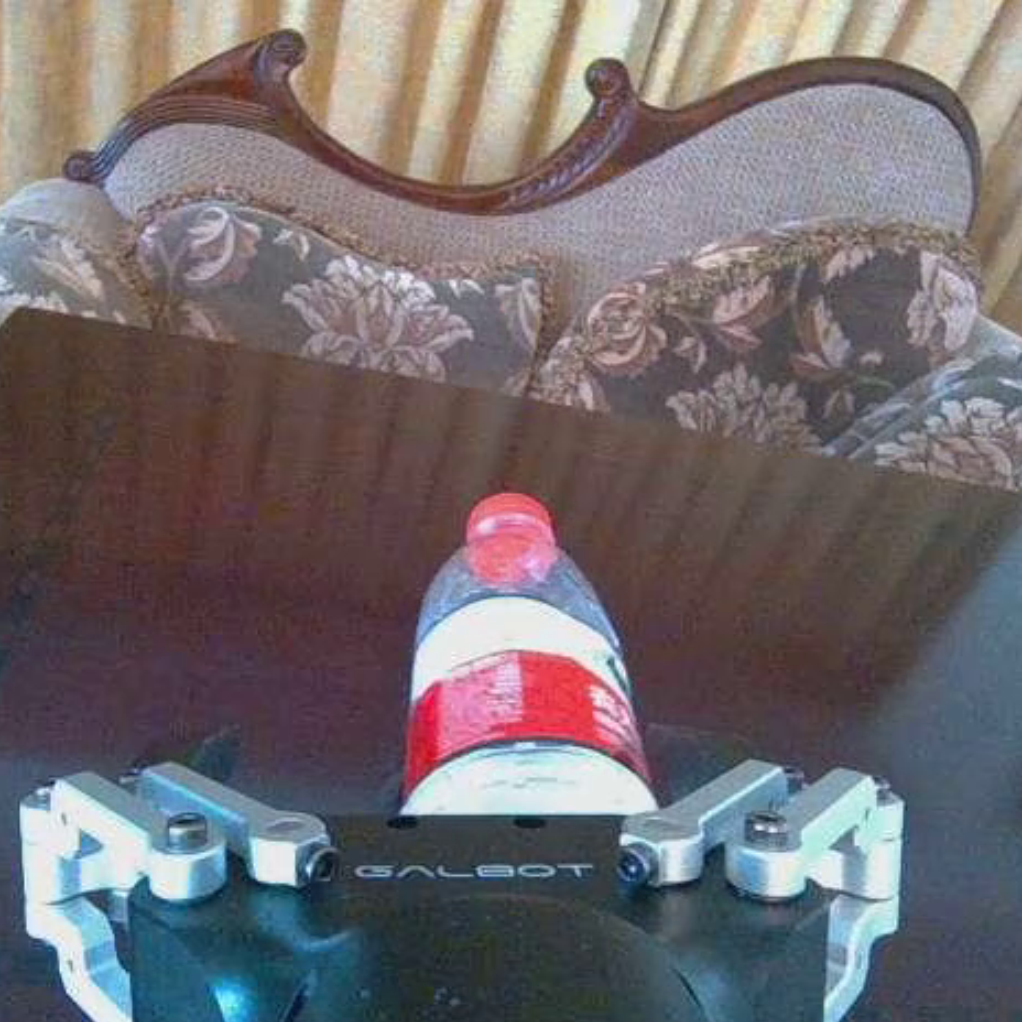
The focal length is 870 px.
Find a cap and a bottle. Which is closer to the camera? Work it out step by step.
Cap: at (514, 551), depth ~ 28.3 cm
Bottle: at (523, 727), depth ~ 21.0 cm
Comparison: 21.0 < 28.3
Closer: bottle
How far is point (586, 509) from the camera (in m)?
0.435
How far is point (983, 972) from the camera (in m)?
0.265
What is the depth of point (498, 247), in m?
1.556
